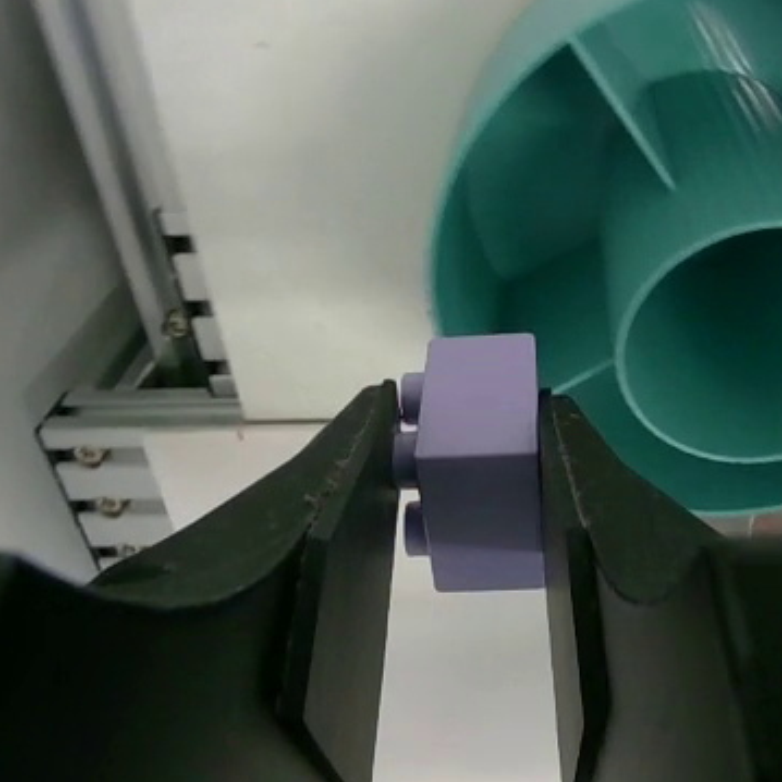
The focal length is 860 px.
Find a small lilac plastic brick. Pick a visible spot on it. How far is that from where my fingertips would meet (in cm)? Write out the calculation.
Where the fingertips would meet: pixel (470, 412), depth ≈ 14.9 cm
Small lilac plastic brick: pixel (480, 502), depth ≈ 13.1 cm
Forward = object depth - fingertip depth = 13.1 - 14.9 = -1.8 cm
Right of the fingertips ≈ 0.2 cm
Down from the fingertips ≈ 1.1 cm
Distance = √(forward² + right² + down²) = √((-1.8)² + 0.2² + 1.1²) = 2.1 cm
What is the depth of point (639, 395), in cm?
18.9
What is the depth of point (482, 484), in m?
0.129
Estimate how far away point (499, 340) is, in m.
0.148
